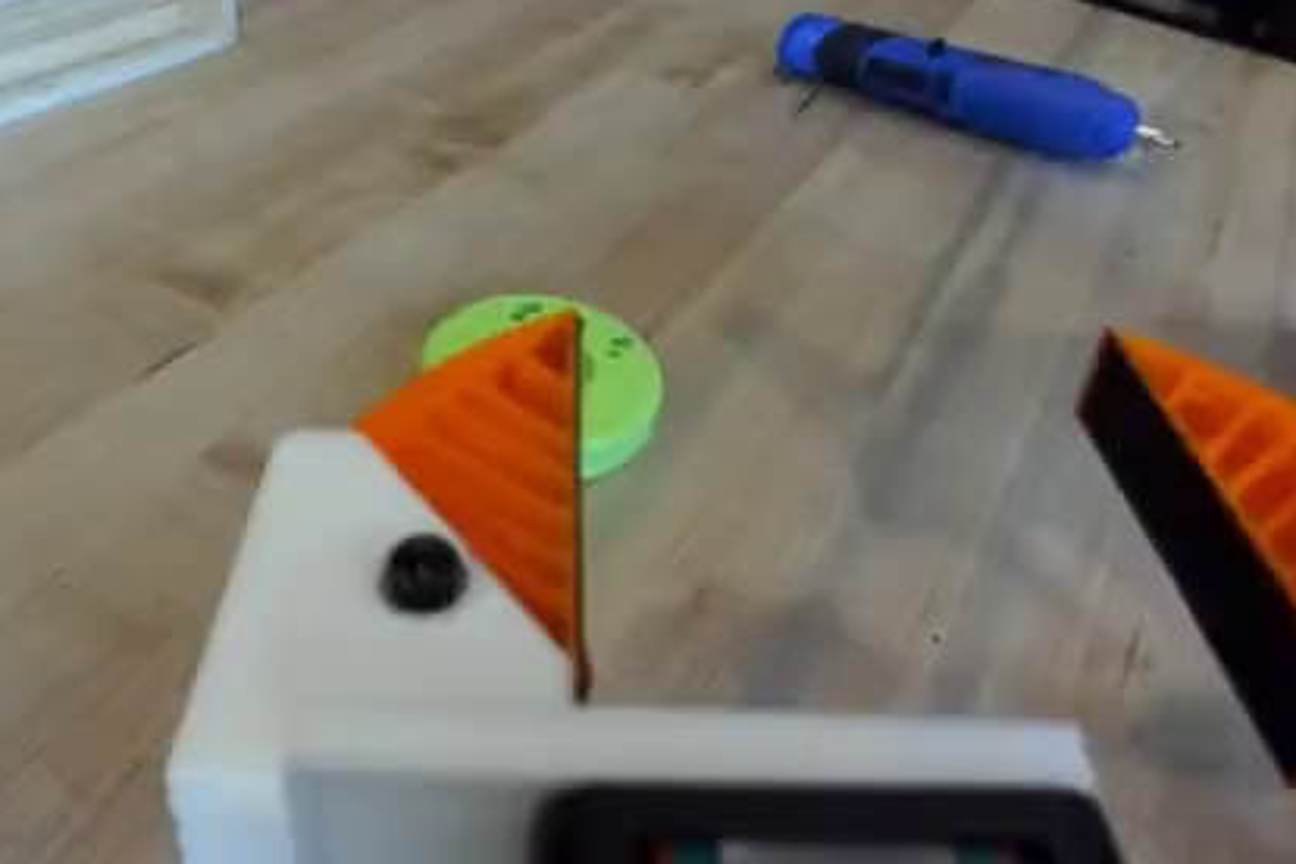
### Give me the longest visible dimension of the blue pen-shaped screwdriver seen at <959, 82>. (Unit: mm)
About 240 mm.

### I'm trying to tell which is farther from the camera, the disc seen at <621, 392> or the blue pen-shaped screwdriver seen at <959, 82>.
The blue pen-shaped screwdriver.

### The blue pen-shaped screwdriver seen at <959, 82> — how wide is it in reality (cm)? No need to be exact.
About 4 cm.

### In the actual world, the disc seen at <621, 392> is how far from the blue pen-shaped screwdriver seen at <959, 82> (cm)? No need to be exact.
About 36 cm.

